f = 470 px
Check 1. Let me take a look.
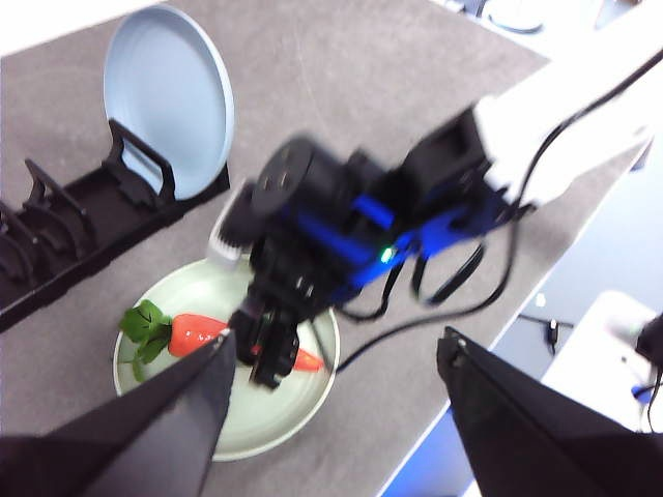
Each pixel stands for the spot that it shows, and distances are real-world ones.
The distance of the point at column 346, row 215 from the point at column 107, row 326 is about 30 centimeters.
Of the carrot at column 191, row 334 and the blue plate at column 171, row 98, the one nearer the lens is the carrot.
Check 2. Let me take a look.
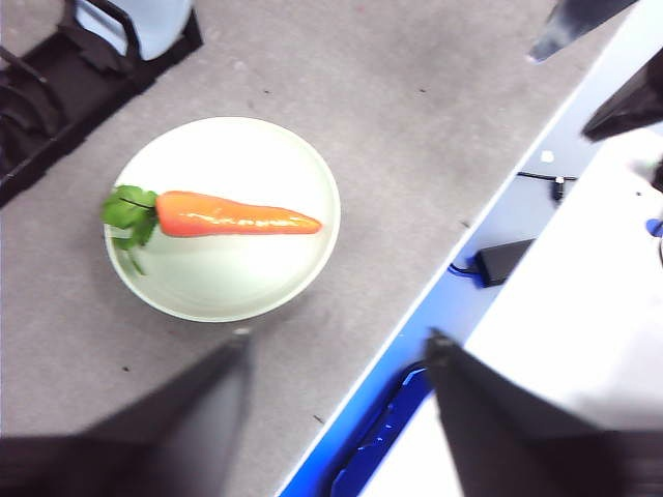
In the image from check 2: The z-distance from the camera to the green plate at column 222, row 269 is 41 centimeters.
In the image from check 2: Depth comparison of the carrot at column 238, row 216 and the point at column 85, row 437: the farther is the carrot at column 238, row 216.
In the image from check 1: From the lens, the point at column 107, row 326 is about 46 centimeters away.
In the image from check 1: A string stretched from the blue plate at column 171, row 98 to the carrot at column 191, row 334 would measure 27 centimeters.
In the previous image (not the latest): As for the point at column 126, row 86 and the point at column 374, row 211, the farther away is the point at column 126, row 86.
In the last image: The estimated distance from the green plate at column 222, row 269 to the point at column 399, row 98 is 26 centimeters.
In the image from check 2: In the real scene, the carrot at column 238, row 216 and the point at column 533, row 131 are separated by 31 centimeters, point to point.
